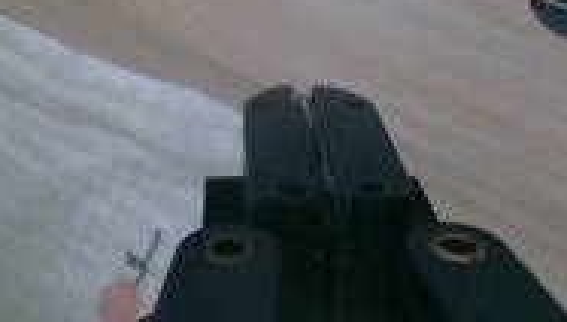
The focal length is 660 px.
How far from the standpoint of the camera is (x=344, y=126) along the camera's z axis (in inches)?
3.77

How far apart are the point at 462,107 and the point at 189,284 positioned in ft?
0.637

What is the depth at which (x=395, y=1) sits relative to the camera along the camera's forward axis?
10.86 inches

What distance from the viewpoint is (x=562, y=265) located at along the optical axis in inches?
8.17

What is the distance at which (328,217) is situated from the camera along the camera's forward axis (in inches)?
3.26

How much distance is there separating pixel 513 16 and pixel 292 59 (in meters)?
0.090

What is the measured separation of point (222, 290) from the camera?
0.066 meters

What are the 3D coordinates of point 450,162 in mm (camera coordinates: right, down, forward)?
(57, 0, 231)

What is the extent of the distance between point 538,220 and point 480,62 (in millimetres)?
68

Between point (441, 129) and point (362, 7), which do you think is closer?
point (441, 129)

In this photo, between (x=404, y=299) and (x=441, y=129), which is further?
(x=441, y=129)

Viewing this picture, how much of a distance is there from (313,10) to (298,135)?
19.5 cm

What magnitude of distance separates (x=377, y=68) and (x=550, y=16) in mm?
74

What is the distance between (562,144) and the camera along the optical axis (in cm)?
23.0

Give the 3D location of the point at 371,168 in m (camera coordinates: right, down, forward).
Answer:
(0.011, 0.001, 0.085)

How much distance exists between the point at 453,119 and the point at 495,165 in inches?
0.91

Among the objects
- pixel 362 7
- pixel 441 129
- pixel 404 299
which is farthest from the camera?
pixel 362 7

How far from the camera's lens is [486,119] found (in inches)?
9.41

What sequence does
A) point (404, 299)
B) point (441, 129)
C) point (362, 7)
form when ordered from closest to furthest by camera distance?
point (404, 299) < point (441, 129) < point (362, 7)

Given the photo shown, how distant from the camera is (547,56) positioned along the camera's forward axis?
25.1 cm

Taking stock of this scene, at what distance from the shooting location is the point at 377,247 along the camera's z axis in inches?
3.16

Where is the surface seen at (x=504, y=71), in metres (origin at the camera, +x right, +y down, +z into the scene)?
(0.083, -0.034, 0.250)
